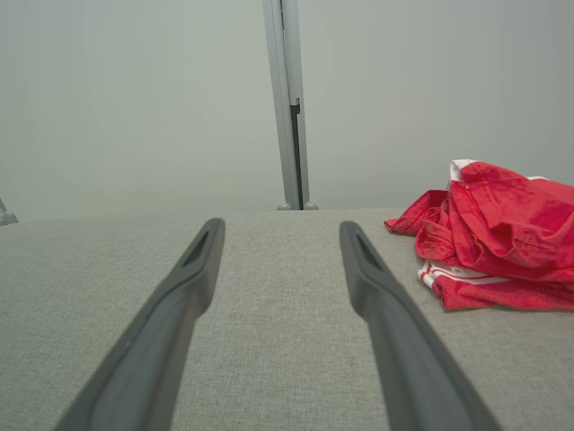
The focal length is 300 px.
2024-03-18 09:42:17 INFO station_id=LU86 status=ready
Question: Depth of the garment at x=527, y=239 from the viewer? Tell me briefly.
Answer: Depth: 8.9in.

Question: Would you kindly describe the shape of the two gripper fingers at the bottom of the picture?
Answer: They are long and slender with rounded tips, and they slant towards each other.

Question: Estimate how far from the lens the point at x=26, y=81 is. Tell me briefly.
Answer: 28.7in.

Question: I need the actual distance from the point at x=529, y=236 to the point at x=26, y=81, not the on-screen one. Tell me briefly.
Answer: 42.3in or so.

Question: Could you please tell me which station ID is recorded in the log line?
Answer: LU86

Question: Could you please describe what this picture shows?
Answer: Two grey gripper fingers reach over a grey, fabric-like surface with a crumpled red and white cloth on the right, in front of a pale wall or panel with a metal upright.

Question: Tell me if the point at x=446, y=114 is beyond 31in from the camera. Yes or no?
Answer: no

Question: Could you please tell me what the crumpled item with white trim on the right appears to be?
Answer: It appears to be a crumpled red piece of clothing or fabric with white trim.

